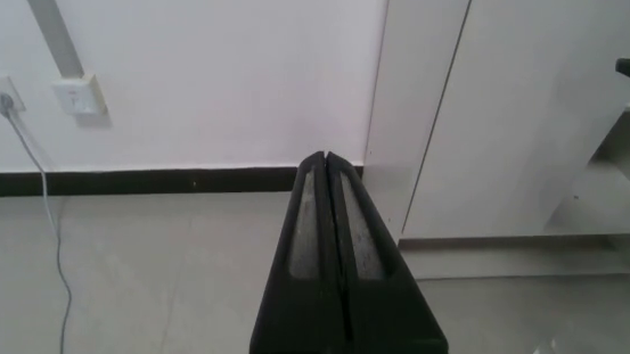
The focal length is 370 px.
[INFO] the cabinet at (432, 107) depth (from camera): 0.38 meters
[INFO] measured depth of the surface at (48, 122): 0.58 meters
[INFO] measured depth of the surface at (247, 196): 0.70 meters
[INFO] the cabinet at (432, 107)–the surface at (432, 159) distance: 0.07 meters
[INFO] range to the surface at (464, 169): 0.44 meters
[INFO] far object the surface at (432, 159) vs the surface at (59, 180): The surface at (59, 180)
